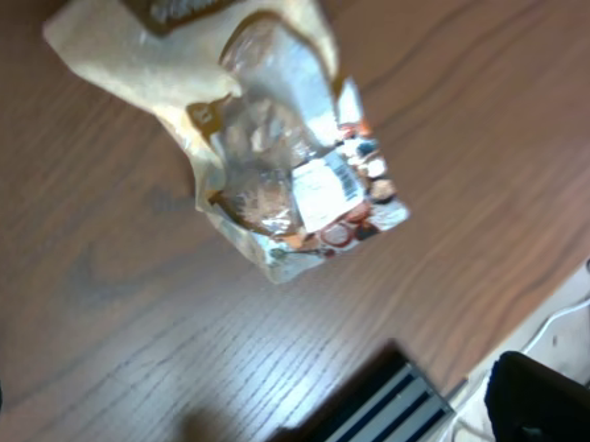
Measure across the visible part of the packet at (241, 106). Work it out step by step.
Real size ≈ 12.3 cm
Edges: (187, 155), (328, 28)
Apparent size = sqrt((328 - 187)^2 + (155 - 28)^2) = 190 px
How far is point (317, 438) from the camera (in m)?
0.308
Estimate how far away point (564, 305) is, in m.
1.298
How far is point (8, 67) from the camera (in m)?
0.252
